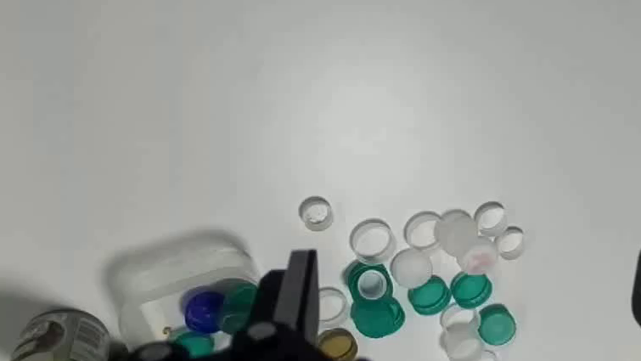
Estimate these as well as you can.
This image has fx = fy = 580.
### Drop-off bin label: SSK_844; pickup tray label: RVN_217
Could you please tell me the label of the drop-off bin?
SSK_844

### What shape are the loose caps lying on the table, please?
Round, like short discs

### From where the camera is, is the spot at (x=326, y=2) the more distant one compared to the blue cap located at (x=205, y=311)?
No.

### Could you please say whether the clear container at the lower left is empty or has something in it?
It has some caps in it.

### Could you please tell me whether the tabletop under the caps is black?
No, the tabletop is white.

